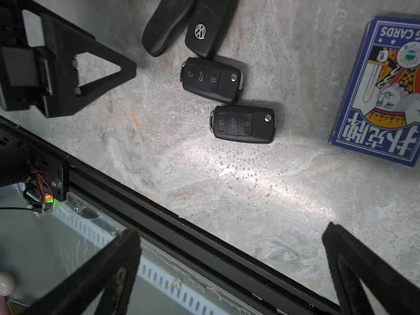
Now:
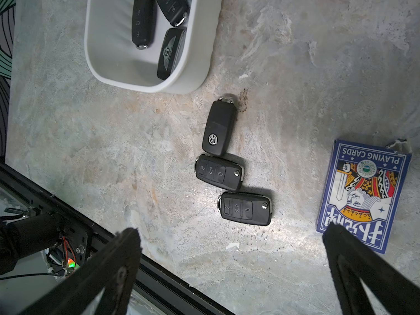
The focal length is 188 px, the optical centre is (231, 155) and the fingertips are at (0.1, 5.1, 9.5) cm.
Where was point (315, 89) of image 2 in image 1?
out of view
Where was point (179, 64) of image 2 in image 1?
out of view
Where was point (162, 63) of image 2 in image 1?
out of view
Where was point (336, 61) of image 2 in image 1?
out of view
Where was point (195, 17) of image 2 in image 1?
out of view
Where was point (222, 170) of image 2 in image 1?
[215, 75]
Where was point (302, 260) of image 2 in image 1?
[307, 183]
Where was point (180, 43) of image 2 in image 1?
out of view
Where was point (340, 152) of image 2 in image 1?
[377, 35]
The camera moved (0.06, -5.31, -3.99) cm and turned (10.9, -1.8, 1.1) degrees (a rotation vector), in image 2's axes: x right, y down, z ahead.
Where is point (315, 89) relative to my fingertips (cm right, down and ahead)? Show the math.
Match in image 1: out of view, so can't triangulate
Depth ≈ 20.8 cm
Right of the camera ≈ 9.3 cm
Down from the camera ≈ -6.8 cm
From the fingertips = (right, down, depth) − fingertips = (9.3, -6.8, 20.8) − (0.1, 5.1, 9.5) = (9.2, -11.9, 11.3) cm
Would the fingertips close on that exact spot? no
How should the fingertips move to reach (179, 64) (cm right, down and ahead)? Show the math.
Match in image 1: out of view, so can't triangulate
Depth ≈ 19.1 cm
Right of the camera ≈ -5.3 cm
Down from the camera ≈ -8.6 cm
From the fingertips = (right, down, depth) − fingertips = (-5.3, -8.6, 19.1) − (0.1, 5.1, 9.5) = (-5.4, -13.7, 9.6) cm
Would the fingertips close on that exact spot? no
